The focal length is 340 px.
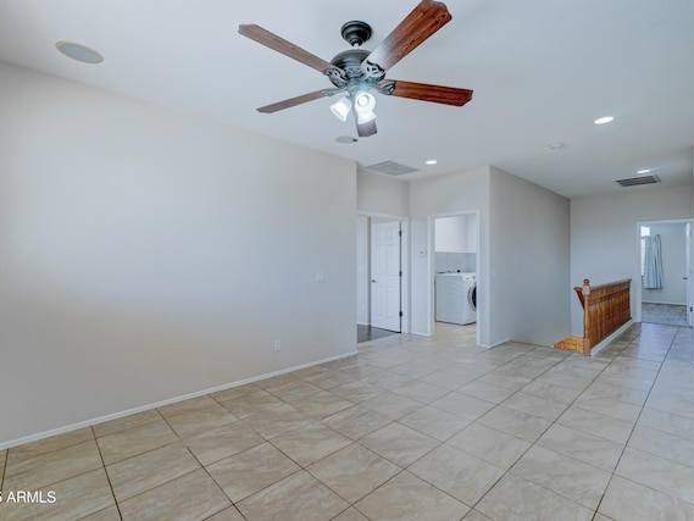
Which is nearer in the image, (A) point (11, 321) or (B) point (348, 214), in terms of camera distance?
(A) point (11, 321)

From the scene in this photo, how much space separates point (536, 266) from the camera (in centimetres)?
626

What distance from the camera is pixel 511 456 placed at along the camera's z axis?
228 cm

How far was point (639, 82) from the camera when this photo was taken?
260 cm

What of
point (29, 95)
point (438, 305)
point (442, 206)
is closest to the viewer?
point (29, 95)

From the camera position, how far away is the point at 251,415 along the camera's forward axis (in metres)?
3.00

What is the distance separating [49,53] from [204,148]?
124 centimetres

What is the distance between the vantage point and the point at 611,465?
2.15 meters

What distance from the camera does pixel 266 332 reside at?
3912 millimetres

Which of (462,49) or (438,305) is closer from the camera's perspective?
(462,49)

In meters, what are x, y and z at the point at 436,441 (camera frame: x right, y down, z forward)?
(0.66, 1.33, 2.50)

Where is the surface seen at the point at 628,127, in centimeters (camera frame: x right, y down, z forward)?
(296, -139, 349)

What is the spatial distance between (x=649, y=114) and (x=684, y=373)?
2.91 m

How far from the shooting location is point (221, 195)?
356 centimetres

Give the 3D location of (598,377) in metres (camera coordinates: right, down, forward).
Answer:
(2.80, 1.30, 3.71)

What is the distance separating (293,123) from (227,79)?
90 centimetres

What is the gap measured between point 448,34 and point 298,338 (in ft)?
11.1

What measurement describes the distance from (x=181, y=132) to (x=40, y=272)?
163 centimetres

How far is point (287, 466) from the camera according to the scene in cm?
225

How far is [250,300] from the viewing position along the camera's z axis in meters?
3.78

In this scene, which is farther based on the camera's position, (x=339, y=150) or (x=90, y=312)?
(x=339, y=150)

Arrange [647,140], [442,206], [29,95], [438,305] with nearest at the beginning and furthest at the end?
[29,95] < [647,140] < [442,206] < [438,305]

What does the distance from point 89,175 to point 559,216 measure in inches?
308
